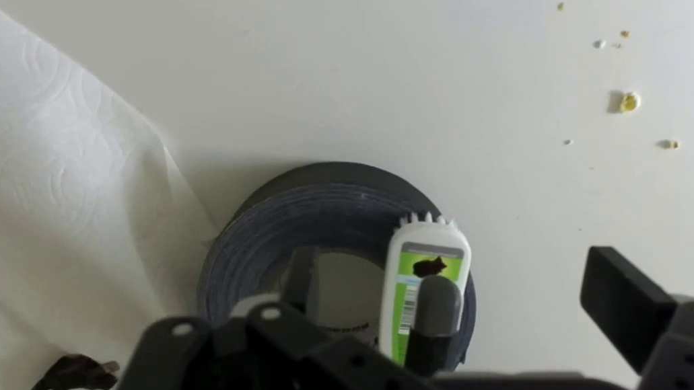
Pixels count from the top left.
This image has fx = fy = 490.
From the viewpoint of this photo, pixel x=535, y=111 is 0.28 meters away.
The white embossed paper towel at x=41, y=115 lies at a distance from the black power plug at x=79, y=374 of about 0.17 meters.
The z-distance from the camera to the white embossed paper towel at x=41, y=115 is 0.28 meters.
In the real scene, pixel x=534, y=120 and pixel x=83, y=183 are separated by 0.26 meters, point to point.
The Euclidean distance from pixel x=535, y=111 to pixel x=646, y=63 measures 0.06 meters.
